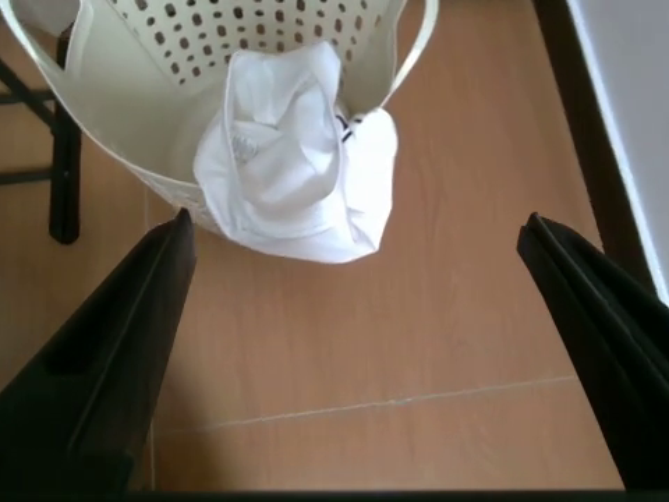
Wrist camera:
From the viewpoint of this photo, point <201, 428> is 0.712 meters away.
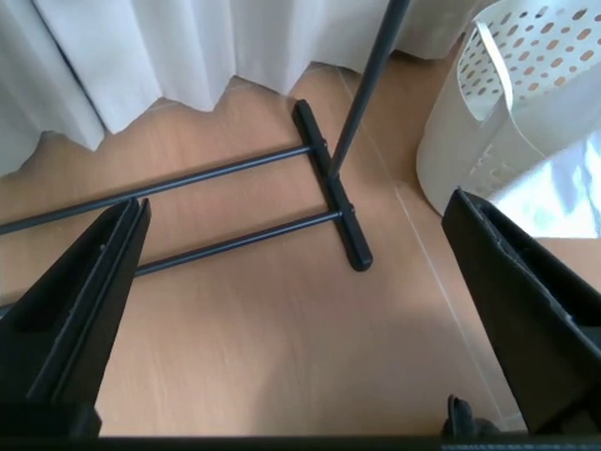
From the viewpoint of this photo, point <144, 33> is 0.709 meters away.
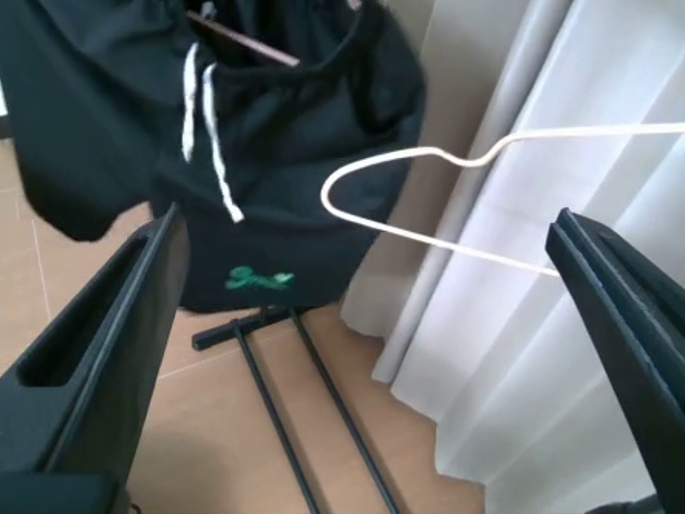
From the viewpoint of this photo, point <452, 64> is 0.772 meters away.
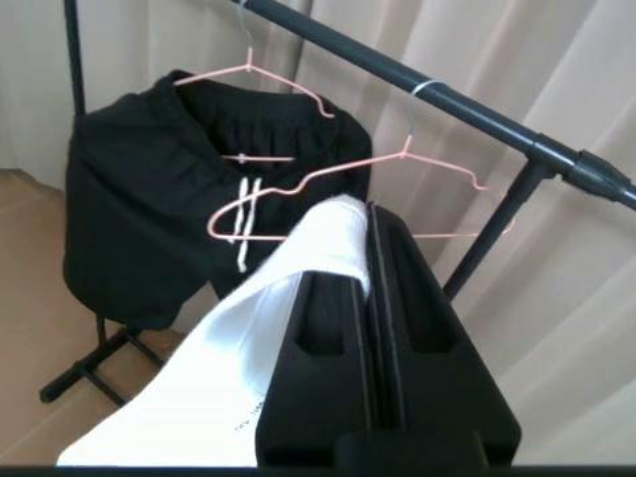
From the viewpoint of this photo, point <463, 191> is 0.746 meters away.
